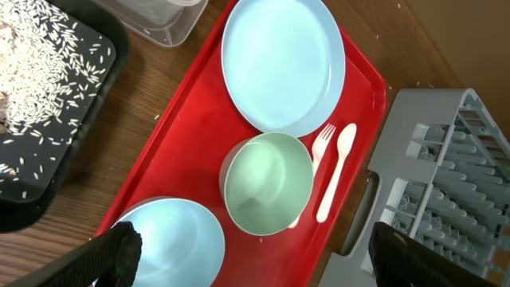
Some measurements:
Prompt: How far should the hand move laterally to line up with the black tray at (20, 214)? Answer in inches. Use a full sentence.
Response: Seen from the wrist camera, the black tray at (20, 214) is offset from the fingertips by 7.6 inches to the left.

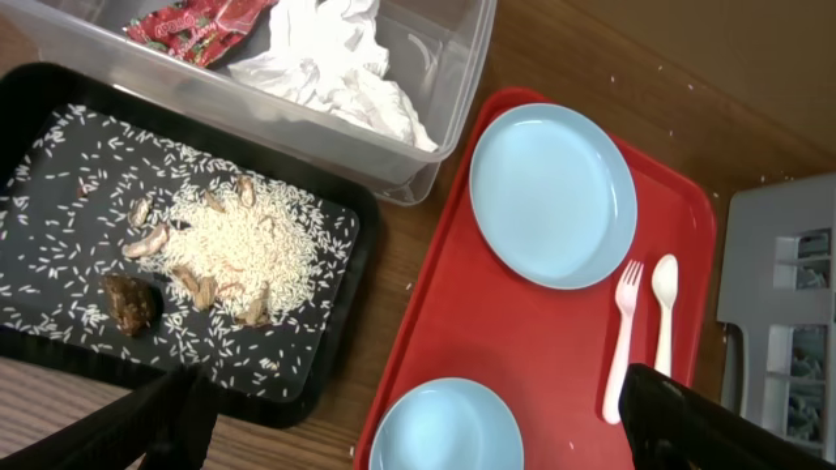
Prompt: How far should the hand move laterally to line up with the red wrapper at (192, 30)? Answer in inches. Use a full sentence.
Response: Seen from the wrist camera, the red wrapper at (192, 30) is offset from the fingertips by 7.4 inches to the left.

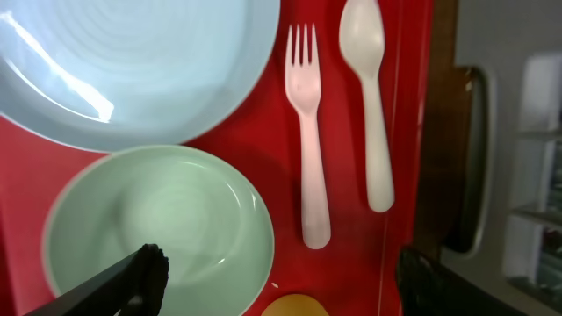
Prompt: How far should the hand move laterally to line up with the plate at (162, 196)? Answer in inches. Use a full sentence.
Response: Seen from the wrist camera, the plate at (162, 196) is offset from the fingertips by 3.2 inches to the left.

